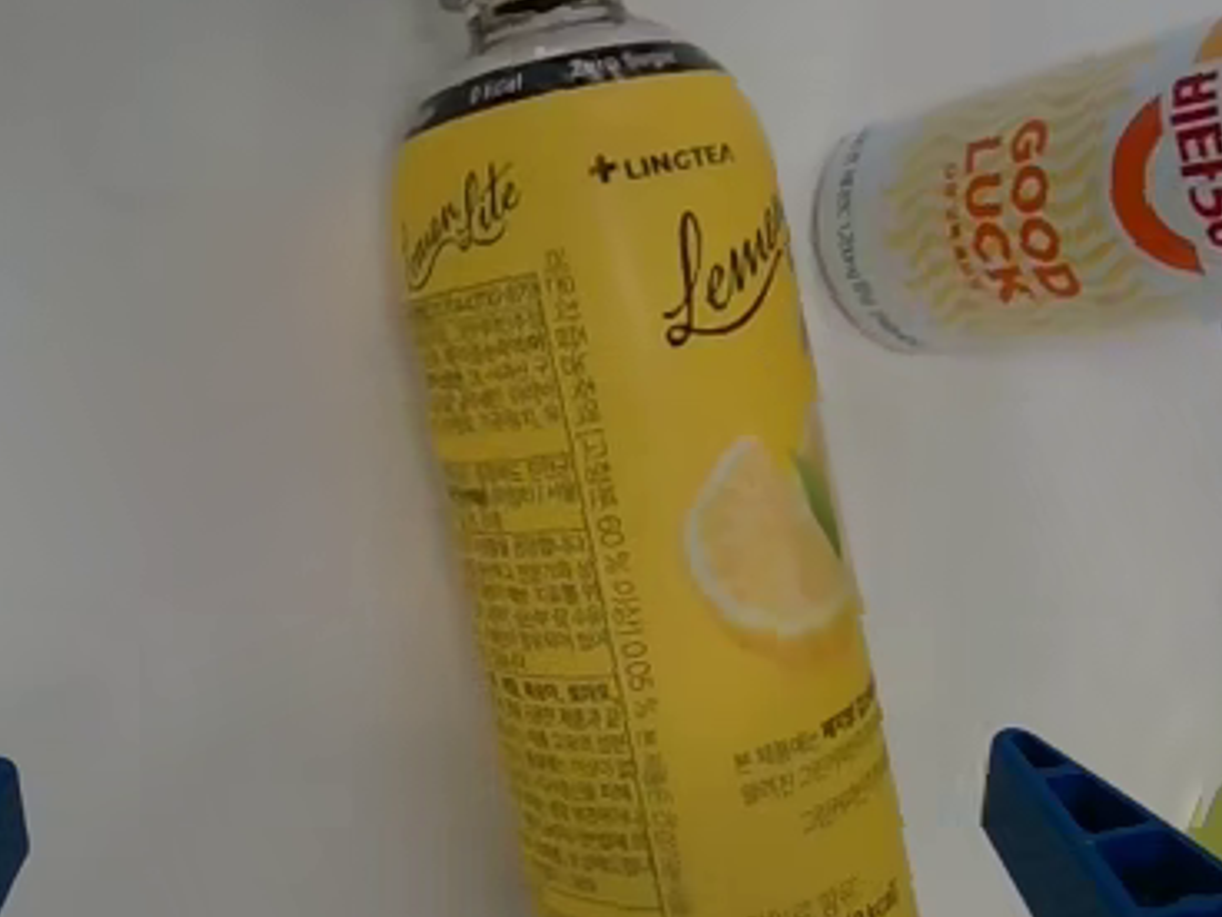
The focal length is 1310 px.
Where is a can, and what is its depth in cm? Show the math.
Location: (1077, 207)
Opposite edges: (1056, 69), (1078, 333)
Span in the image = √((1078 − 1056)² + (333 − 69)²) = 265 px
Real span ≈ 4.8 cm
Depth = focal length × real span ÷ span in the image = 1310 × 4.8 ÷ 265 = 23.7 cm
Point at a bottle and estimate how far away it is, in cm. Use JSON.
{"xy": [629, 606], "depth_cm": 19.0}
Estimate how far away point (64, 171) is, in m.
0.208
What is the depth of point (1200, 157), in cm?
20.1
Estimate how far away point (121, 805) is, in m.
0.209
